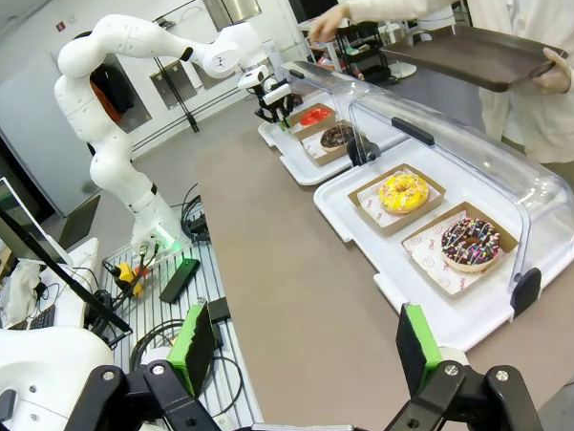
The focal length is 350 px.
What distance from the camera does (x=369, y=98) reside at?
2.005ft

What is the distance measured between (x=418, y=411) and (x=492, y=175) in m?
0.354

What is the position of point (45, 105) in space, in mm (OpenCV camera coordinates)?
(-2800, -1277, 3184)

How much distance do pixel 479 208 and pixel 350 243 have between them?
0.243 m

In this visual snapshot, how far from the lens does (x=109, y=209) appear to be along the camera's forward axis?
10.765 ft

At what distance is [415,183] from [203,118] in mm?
3897

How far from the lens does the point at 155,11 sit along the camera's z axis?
320.7cm

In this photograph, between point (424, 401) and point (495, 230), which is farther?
point (495, 230)

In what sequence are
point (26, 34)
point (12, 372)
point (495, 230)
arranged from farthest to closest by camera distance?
point (26, 34)
point (495, 230)
point (12, 372)

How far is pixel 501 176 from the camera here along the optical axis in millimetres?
345

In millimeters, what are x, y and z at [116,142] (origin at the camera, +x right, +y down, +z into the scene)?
(-491, -209, 899)

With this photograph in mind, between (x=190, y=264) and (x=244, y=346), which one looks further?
(x=190, y=264)

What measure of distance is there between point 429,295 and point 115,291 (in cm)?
94.3

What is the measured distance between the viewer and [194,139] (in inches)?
145.75

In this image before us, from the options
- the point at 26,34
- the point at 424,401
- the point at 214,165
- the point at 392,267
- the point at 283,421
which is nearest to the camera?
the point at 424,401

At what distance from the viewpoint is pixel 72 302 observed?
3.253 feet

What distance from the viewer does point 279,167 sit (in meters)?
0.914

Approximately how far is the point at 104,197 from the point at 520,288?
13.237 ft

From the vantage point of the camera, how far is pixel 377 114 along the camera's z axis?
1.738 ft

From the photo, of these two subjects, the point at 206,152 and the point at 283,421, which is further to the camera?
the point at 206,152

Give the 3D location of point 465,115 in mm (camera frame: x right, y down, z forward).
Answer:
(1301, -734, 2226)

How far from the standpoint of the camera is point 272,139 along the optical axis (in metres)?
0.999

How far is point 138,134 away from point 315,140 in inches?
143.20
